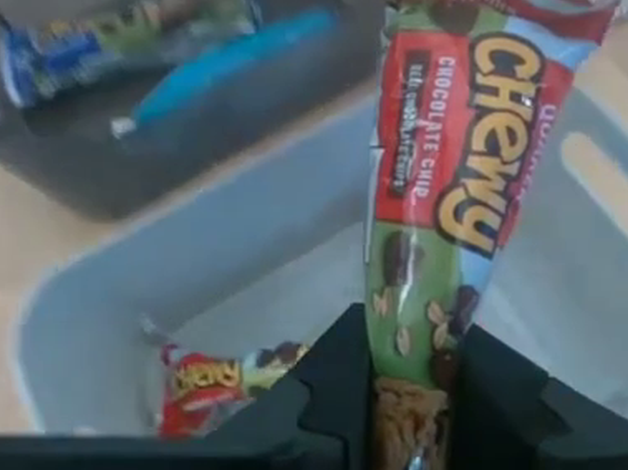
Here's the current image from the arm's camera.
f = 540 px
(1) In this picture, how far from the camera is the light grey bin at 86,308?
Solution: The estimated depth of the light grey bin at 86,308 from the camera is 7 inches.
(2) Say how far the light grey bin at 86,308 is from point 501,366.
Solution: The 3D distance between the light grey bin at 86,308 and point 501,366 comes to 5 inches.
(3) From this vantage point, how far off is the dark bin at 70,138?
Solution: The dark bin at 70,138 appears at a camera distance of 8 inches.
